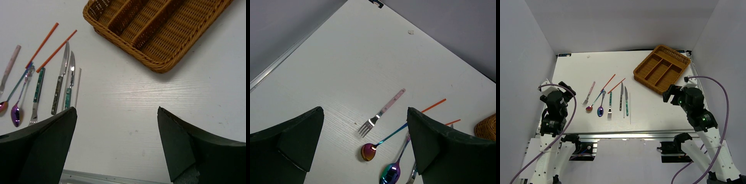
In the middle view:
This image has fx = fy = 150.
The point at (358, 97) lies at roughly 0.433 m from the camera.
Measured from the camera, the point at (447, 132) is 0.083 m away.
From the lens, the pink-handled fork near (382, 113) is about 0.439 m away.
The distance of the pink-handled fork near (382, 113) from the tray near (486, 128) is about 0.355 m.
Between the point at (456, 93) and the point at (485, 150), the distance is 0.599 m.
Comparing the tray near (486, 128) with the point at (353, 161), the object at greater depth is the tray near (486, 128).
Measured from the camera, the closer of the point at (432, 72) and the point at (297, 93) is the point at (297, 93).
The point at (485, 150) lies at roughly 0.048 m from the camera.
